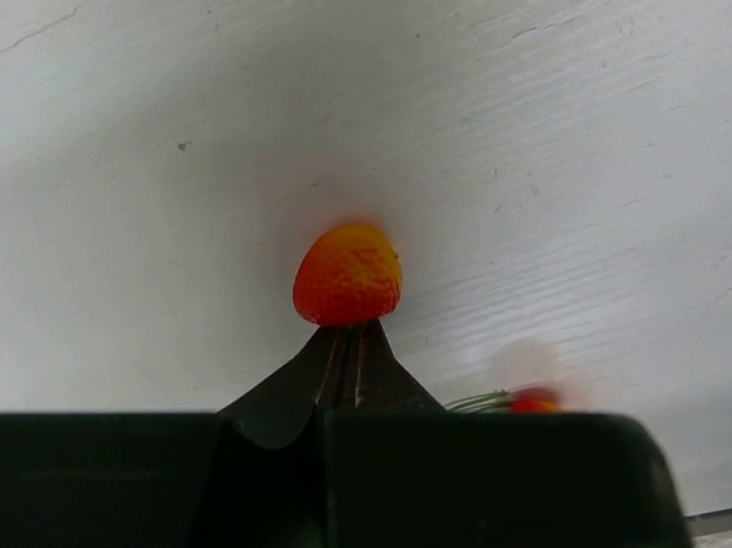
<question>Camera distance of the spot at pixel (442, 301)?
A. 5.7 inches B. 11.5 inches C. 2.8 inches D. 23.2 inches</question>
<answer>A</answer>
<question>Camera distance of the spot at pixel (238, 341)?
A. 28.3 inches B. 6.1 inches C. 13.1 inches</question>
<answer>B</answer>
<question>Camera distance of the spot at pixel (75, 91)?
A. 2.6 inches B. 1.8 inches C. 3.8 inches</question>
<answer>C</answer>
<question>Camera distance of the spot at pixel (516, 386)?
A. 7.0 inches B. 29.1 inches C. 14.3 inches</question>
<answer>A</answer>
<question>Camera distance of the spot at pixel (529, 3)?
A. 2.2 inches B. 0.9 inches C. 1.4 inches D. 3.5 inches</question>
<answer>D</answer>
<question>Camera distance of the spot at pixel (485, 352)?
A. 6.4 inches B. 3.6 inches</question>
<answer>A</answer>
